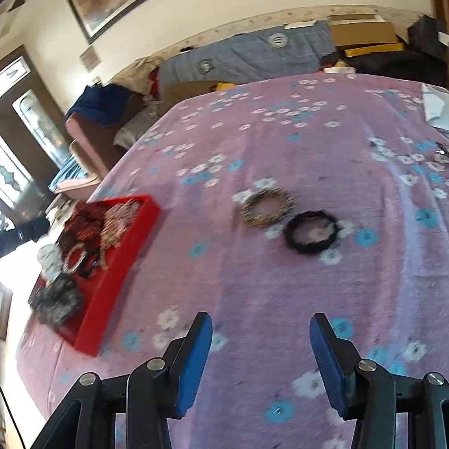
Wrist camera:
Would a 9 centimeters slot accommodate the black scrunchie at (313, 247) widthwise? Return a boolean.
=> True
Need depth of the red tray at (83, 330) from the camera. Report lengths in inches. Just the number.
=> 8.6
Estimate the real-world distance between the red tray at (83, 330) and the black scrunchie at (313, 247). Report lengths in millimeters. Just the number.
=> 278
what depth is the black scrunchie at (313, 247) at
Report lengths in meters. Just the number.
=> 0.234
